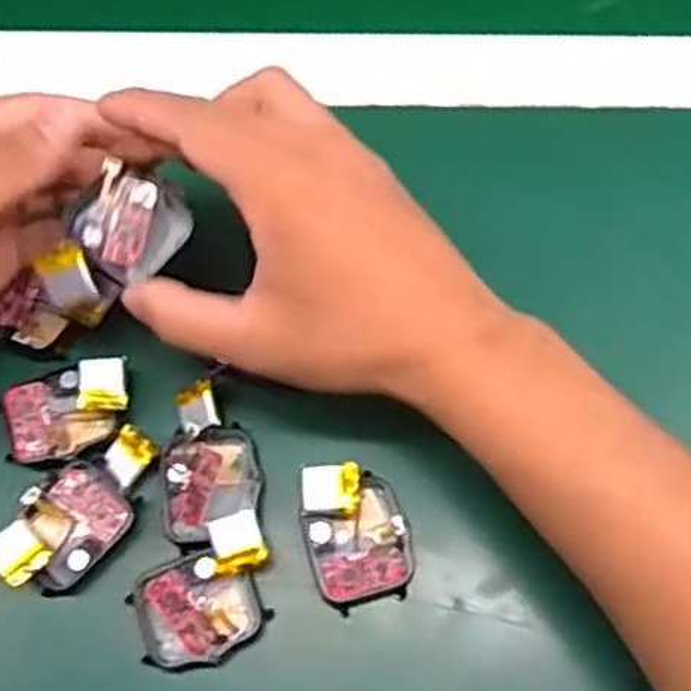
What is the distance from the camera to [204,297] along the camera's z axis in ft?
1.061

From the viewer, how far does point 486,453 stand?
0.302 metres

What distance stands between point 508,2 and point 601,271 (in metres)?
0.171

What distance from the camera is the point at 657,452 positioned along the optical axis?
0.974ft

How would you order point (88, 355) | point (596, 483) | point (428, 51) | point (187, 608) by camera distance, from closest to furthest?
point (596, 483) → point (187, 608) → point (88, 355) → point (428, 51)

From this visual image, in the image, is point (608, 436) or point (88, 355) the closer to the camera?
point (608, 436)

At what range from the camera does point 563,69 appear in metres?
0.442

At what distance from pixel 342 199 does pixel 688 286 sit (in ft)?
0.611

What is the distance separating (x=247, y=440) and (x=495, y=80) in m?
0.210

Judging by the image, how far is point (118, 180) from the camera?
0.342 m

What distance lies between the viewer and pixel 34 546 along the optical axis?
351mm

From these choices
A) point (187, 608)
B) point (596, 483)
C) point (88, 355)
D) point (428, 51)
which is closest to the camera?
point (596, 483)

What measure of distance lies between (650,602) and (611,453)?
0.048 m

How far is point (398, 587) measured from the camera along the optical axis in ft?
1.148

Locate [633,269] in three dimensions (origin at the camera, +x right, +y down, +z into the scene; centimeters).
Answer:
(12.8, -3.4, 41.2)

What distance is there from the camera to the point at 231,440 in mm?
369

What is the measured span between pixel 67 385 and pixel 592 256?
0.231m

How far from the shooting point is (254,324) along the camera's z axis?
310 mm

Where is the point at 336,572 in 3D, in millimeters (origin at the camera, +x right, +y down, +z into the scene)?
(-3, 85, 350)

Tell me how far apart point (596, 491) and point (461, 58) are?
0.788 feet

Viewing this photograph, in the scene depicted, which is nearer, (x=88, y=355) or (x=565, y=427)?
(x=565, y=427)

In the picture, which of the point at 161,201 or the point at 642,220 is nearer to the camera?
the point at 161,201

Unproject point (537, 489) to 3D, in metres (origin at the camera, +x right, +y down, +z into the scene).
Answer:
(0.061, 0.046, 0.299)
